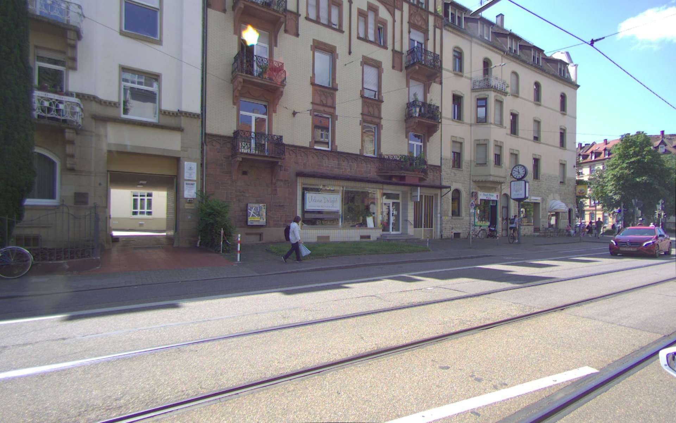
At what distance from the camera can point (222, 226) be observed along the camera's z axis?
13.7 metres

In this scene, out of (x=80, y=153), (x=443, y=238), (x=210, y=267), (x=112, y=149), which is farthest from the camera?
(x=443, y=238)

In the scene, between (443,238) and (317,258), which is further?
(443,238)

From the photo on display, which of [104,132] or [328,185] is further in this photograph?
[328,185]

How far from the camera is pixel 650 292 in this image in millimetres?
7288

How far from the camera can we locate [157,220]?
35.0m

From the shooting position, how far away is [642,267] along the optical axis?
440 inches

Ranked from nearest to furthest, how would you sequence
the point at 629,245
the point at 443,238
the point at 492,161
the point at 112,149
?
the point at 112,149 → the point at 629,245 → the point at 443,238 → the point at 492,161

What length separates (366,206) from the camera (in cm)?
2701

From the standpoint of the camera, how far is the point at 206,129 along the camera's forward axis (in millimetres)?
16252

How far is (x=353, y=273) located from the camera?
380 inches

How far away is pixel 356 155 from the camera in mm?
20983

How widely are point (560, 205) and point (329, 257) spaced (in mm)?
29930

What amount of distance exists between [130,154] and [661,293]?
715 inches

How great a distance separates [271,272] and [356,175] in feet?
36.6

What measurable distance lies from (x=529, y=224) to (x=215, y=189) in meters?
28.1

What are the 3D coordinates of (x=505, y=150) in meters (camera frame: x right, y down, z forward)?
(14.19, -5.25, 29.92)

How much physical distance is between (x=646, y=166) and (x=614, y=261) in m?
45.9

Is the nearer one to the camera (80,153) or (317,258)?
(317,258)

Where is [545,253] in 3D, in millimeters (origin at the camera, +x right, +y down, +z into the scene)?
(9901, 1813, 16762)

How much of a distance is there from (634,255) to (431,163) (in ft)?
40.9

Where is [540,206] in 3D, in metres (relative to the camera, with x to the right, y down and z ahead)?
(19.17, -0.72, 33.22)

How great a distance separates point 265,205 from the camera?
17.8 m
